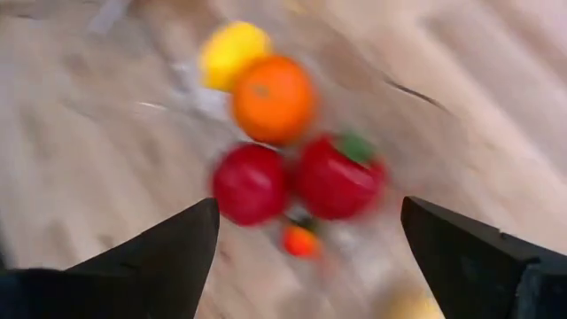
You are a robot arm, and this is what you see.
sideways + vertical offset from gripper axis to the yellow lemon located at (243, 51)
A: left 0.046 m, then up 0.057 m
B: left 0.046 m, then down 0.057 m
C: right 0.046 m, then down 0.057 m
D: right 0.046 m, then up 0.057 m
A
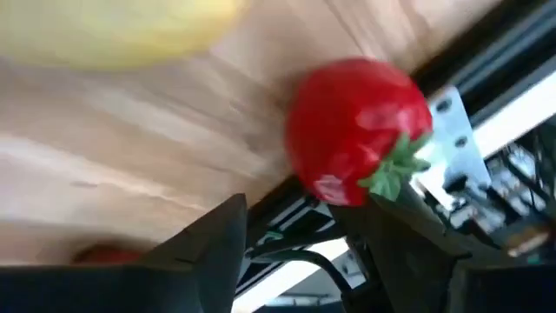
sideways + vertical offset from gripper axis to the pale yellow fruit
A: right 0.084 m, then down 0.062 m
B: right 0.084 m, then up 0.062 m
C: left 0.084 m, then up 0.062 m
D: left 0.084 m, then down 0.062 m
C
